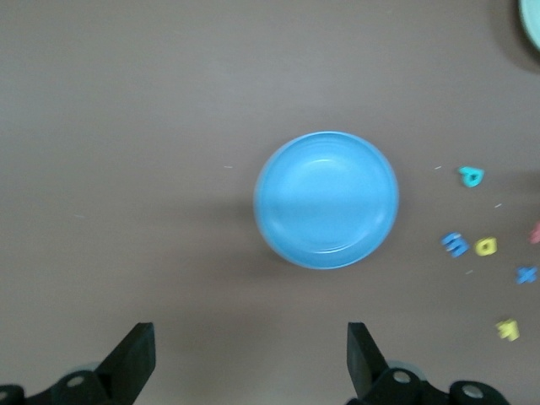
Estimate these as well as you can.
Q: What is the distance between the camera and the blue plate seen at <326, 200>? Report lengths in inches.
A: 18.8 inches.
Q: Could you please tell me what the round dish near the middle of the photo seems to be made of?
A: It seems to be made of smooth plastic.
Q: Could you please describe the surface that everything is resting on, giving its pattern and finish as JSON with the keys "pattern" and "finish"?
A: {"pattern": "plain", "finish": "smooth with a slight sheen"}
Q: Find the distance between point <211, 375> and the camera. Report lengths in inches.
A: 21.3 inches.
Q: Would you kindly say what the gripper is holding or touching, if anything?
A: The gripper isn't holding or touching anything, as its black fingers are open and empty.
